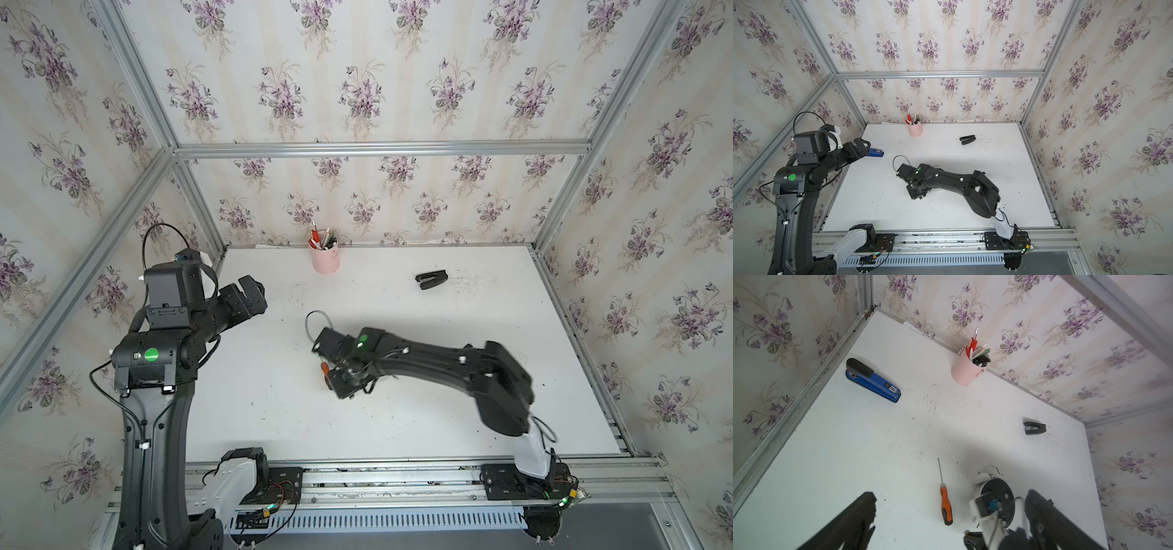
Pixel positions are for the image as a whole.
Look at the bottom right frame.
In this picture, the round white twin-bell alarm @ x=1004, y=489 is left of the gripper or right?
Right
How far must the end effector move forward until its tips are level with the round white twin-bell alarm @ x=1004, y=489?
24.0 centimeters
